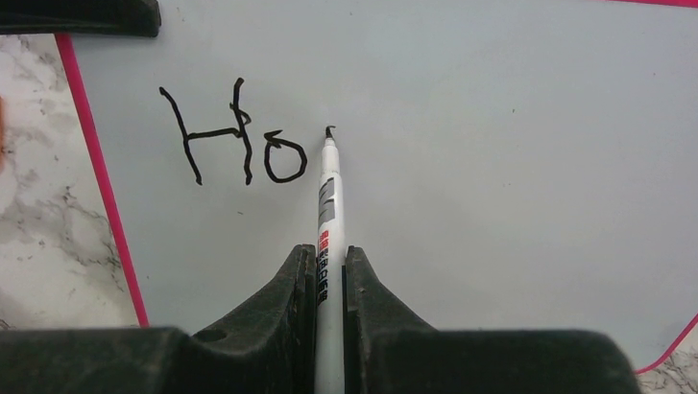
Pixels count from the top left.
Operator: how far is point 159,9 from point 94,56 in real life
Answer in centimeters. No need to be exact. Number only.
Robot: 4
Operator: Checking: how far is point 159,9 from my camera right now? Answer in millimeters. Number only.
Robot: 167
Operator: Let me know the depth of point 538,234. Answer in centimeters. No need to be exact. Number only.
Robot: 26
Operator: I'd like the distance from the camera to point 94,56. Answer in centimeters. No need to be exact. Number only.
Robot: 17
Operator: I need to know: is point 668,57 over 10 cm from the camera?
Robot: Yes.
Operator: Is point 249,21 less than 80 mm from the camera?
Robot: No.
